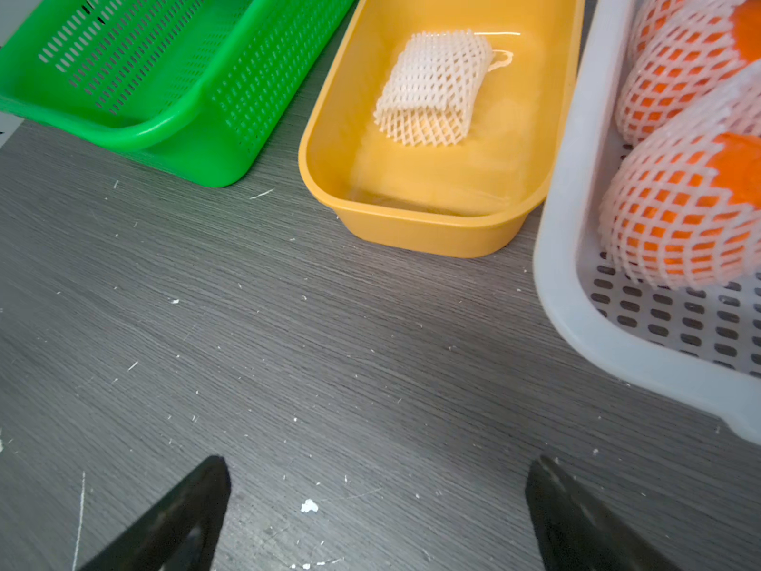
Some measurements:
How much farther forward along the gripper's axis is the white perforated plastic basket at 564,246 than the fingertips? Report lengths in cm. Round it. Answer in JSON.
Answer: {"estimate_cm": 5}
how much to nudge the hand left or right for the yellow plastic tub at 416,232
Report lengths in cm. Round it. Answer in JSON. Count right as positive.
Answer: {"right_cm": 2}
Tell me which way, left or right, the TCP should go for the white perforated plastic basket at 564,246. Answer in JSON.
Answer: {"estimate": "right"}
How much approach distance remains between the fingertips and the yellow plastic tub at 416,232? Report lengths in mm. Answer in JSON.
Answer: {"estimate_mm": 125}
